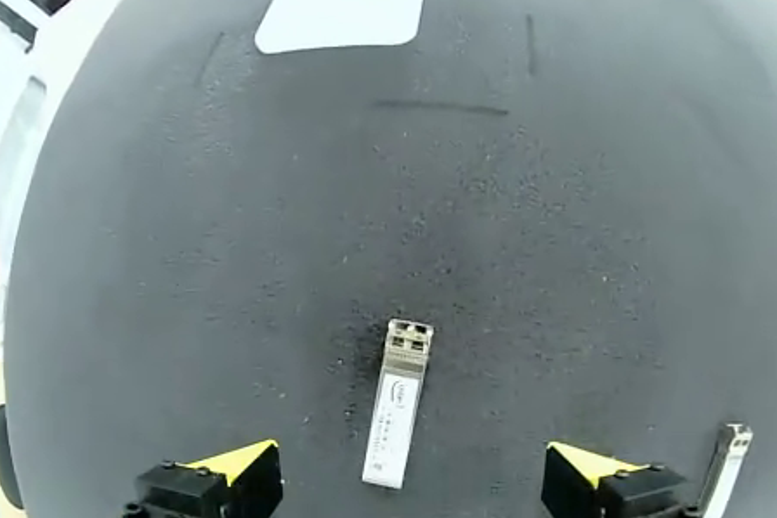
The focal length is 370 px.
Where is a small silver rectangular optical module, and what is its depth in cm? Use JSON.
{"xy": [398, 430], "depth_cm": 11.7}
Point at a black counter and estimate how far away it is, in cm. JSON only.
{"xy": [568, 238], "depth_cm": 12.3}
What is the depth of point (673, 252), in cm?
11.9
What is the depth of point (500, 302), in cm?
12.3
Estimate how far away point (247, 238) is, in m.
0.130
